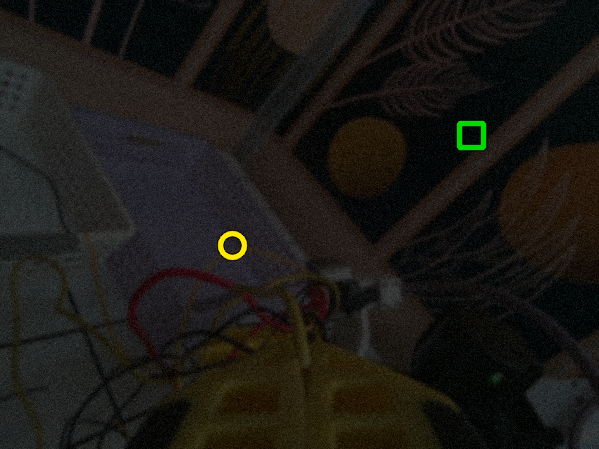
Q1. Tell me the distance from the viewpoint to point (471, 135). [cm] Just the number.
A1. 69.1

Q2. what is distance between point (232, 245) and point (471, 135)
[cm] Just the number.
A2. 48.6

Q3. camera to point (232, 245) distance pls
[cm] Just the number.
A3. 63.8

